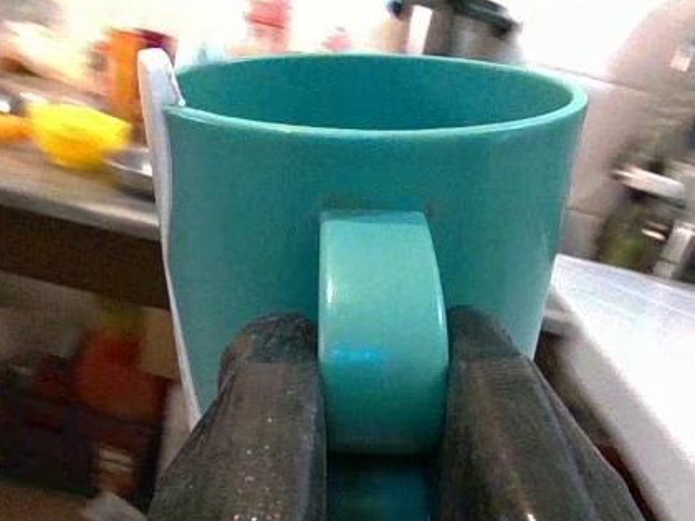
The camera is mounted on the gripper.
the yellow bowl located at (x=76, y=138) breadth: 7.2 centimetres
the yellow bowl located at (x=76, y=138) actual length: 10.3 centimetres
sensor-to-yellow bowl located at (x=76, y=138) distance: 73.6 centimetres
